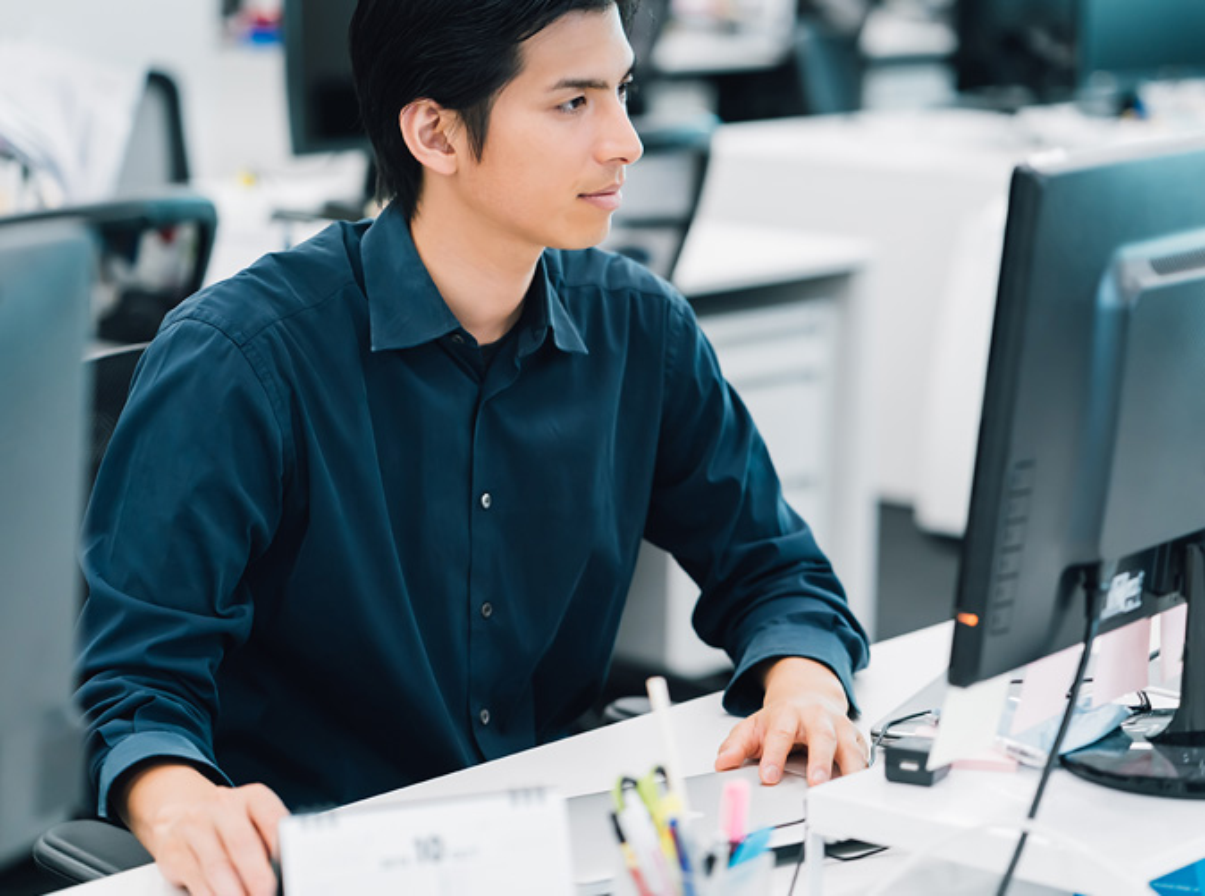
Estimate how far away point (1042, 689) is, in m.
2.018
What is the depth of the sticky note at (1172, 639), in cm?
208.8
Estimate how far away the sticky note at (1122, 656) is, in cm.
207.9
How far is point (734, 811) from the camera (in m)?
1.777
